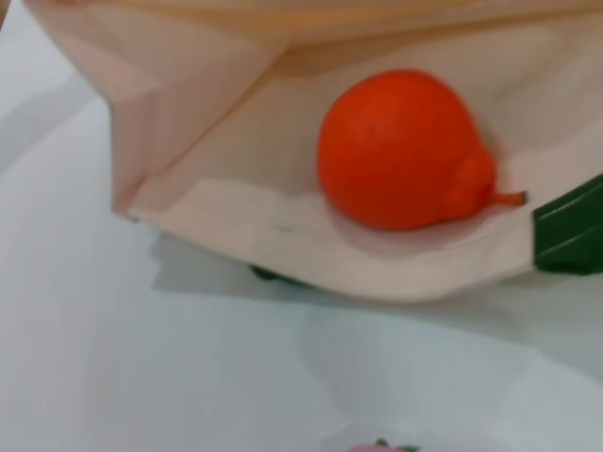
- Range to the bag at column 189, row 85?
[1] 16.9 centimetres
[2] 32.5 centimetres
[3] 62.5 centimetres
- 2
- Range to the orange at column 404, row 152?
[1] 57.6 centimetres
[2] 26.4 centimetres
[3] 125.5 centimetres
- 2
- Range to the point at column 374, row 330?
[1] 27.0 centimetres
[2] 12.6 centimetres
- 1
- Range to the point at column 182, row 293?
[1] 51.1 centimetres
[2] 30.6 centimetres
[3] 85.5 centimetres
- 2
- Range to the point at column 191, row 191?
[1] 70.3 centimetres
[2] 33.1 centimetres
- 2
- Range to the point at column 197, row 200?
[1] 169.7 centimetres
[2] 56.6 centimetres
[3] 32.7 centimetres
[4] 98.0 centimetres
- 3
